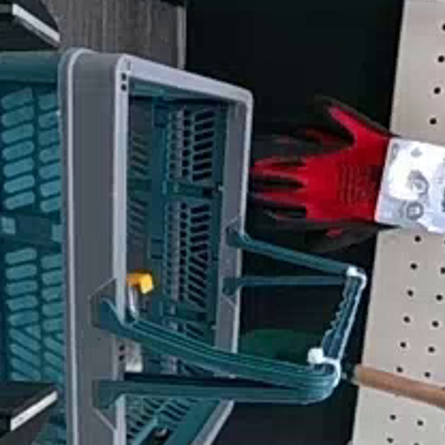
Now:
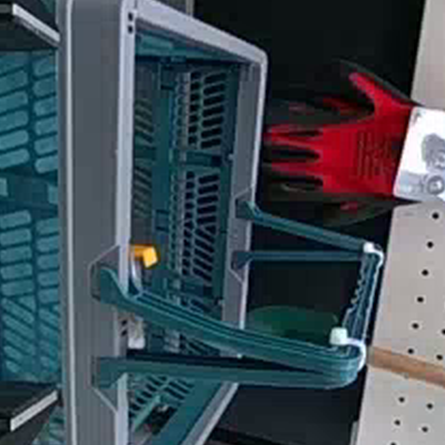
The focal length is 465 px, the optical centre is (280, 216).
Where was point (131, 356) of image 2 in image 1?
[128, 378]
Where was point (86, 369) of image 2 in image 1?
[87, 393]
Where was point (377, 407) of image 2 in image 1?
[370, 425]
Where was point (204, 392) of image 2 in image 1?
[201, 413]
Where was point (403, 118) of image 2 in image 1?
[381, 148]
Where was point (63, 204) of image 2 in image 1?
[65, 239]
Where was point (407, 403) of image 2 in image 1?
[398, 420]
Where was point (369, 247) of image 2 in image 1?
[352, 270]
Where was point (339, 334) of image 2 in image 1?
[315, 354]
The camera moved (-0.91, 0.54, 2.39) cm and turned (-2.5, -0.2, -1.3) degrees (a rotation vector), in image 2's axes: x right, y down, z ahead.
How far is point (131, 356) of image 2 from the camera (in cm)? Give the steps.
In image 1: (128, 378)
Lens distortion: small
Without the rotation = (128, 378) rotated by (2.5, 0.2, 1.3) degrees = (129, 352)
Disparity in y = 352 - 356 = -4 px, too small to triangulate
Depth by eye ≈ 22.2 cm
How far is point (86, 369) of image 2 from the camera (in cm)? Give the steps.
In image 1: (87, 393)
Lens distortion: small
Without the rotation = (87, 393) rotated by (2.5, 0.2, 1.3) degrees = (88, 366)
Disparity in y = 366 - 369 = -3 px, too small to triangulate
Depth by eye ≈ 22.4 cm
